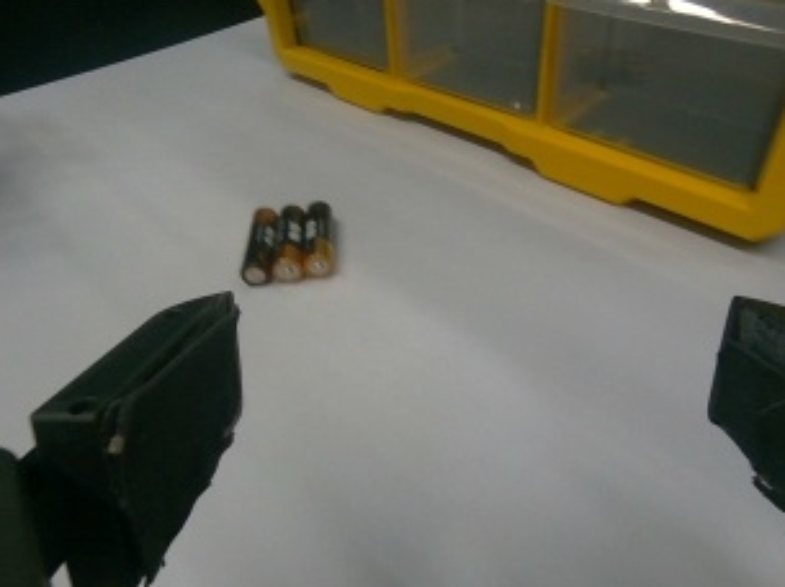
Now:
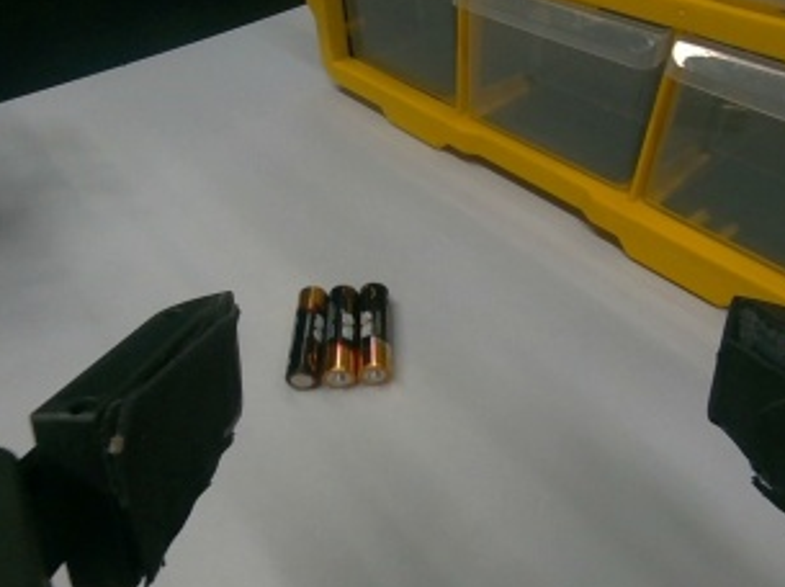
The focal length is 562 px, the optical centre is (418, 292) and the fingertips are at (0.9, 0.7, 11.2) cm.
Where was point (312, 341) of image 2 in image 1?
[264, 244]
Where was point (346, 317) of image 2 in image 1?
[293, 226]
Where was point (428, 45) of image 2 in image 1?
[367, 31]
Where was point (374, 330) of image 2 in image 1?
[318, 233]
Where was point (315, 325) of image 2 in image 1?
[266, 233]
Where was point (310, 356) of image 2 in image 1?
[262, 255]
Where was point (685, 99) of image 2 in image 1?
[568, 23]
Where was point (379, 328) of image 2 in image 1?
[322, 231]
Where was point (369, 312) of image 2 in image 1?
[313, 221]
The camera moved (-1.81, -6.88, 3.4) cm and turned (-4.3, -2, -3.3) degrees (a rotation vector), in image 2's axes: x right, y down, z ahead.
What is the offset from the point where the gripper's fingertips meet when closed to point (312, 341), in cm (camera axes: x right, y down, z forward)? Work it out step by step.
Match in image 1: (264, 244)
Lens distortion: small
Corrected for the turn = (264, 244) rotated by (4.3, 2, 3.3) degrees = (288, 194)
Shift in y = 194 - 341 = -147 px
Pixels from centre = 194 - 292 = -98 px
Depth = (focal length · move down - pixels from centre · move ahead) / shift = (562 · (-6.88) - (-98) · 3.4) / (-147) = (-3866.56 - (-333.2)) / (-147) = -3533.36 / (-147) = 24.0 cm
Right of the camera = (x - centre x) · depth / focal length = (312 - 418) · 24.0 / 562 = -4.5 cm
Down from the camera = (y - centre y) · depth / focal length = (341 - 292) · 24.0 / 562 = 2.1 cm
From the fingertips = (right, down, depth) - fingertips = (-4.5, 2.1, 24.0) - (0.9, 0.7, 11.2) = (-5.4, 1.4, 12.8) cm
Is that point where the fingertips would close? no
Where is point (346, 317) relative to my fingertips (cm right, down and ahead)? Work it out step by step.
Match in image 1: (293, 226)
Lens distortion: small
Corrected for the turn = (293, 226) rotated by (4.3, 2, 3.3) degrees = (317, 177)
Shift in y = 177 - 317 = -140 px
Pixels from centre = 177 - 292 = -115 px
Depth = (focal length · move down - pixels from centre · move ahead) / shift = (562 · (-6.88) - (-115) · 3.4) / (-140) = (-3866.56 - (-391)) / (-140) = -3475.56 / (-140) = 24.8 cm
Right of the camera = (x - centre x) · depth / focal length = (346 - 418) · 24.8 / 562 = -3.2 cm
Down from the camera = (y - centre y) · depth / focal length = (317 - 292) · 24.8 / 562 = 1.1 cm
From the fingertips = (right, down, depth) - fingertips = (-3.2, 1.1, 24.8) - (0.9, 0.7, 11.2) = (-4.1, 0.4, 13.6) cm
Is that point where the fingertips would close? no
